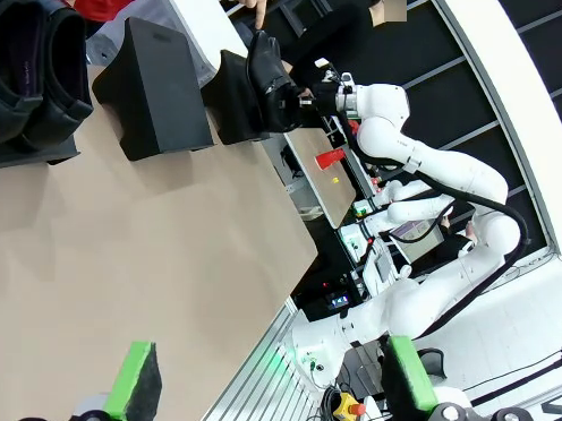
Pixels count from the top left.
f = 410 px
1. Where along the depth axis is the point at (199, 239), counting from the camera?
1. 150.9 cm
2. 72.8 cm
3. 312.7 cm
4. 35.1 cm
2
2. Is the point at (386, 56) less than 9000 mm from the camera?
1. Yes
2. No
1
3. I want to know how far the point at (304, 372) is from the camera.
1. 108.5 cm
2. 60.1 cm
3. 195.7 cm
1
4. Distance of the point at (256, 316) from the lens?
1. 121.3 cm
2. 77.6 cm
2
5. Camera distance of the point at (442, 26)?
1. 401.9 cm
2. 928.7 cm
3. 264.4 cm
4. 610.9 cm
1
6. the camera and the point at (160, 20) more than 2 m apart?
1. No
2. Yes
1
